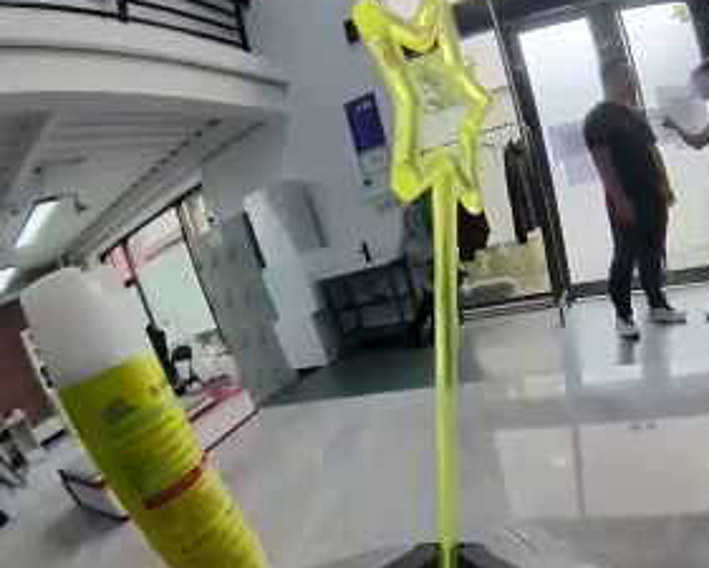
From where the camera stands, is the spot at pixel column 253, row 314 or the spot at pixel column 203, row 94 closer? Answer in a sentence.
Pretty sure it's the spot at pixel column 203, row 94.
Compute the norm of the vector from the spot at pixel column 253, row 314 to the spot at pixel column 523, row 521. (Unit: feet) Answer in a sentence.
It's about 12.4 feet.
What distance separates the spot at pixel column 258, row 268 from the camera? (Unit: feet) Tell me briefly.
Depth: 12.0 feet.
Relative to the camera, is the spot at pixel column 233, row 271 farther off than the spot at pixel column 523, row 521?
yes
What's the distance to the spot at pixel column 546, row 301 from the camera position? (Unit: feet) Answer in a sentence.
The depth is 9.9 feet.
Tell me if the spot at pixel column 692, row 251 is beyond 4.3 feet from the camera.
yes
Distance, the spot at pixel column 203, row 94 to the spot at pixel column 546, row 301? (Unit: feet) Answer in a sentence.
The distance is about 10.5 feet.
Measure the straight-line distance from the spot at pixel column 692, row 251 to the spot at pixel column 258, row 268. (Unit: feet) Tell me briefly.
Roughly 12.5 feet in a straight line.
